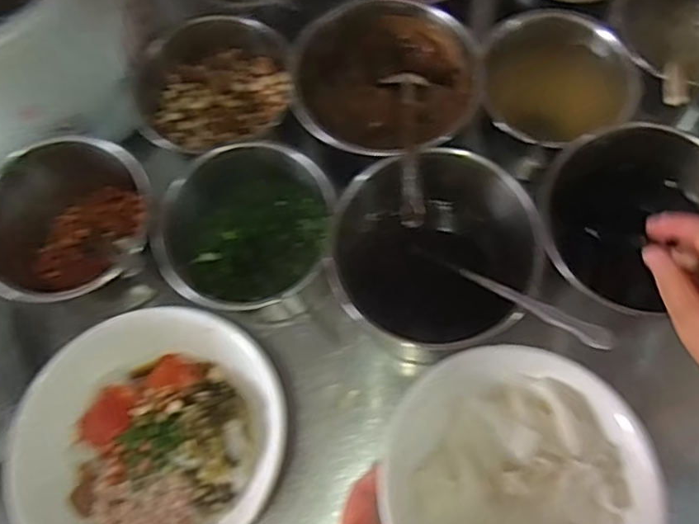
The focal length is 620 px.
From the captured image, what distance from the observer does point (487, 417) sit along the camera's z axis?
15.52 inches

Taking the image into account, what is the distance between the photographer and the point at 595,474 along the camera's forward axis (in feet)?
1.220

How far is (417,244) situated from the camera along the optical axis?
0.532 metres

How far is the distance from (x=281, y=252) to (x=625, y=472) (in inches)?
12.78

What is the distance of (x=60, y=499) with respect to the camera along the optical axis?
1.565 ft

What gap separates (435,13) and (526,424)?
0.344 meters

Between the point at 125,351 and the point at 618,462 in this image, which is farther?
the point at 125,351

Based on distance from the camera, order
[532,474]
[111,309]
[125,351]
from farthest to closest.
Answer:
[111,309] > [125,351] > [532,474]

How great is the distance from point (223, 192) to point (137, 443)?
0.692 ft

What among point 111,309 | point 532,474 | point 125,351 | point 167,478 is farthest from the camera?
point 111,309

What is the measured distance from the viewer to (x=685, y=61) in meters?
0.535

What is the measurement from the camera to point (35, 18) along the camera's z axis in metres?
0.472

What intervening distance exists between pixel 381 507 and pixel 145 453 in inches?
7.93

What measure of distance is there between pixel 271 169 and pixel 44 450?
27.7 centimetres

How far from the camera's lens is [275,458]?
0.468 m

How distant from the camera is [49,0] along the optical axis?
0.472 meters

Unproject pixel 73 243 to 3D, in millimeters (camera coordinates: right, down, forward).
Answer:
(-245, -17, 583)

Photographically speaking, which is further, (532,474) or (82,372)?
(82,372)

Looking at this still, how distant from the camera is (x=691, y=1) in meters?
0.548

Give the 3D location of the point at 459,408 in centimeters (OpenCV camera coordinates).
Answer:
(7.1, 9.4, 39.6)

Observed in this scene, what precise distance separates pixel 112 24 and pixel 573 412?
45.0 cm

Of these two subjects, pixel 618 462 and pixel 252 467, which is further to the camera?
pixel 252 467

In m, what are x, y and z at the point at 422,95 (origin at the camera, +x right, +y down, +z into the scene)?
(0.065, -0.145, 0.535)
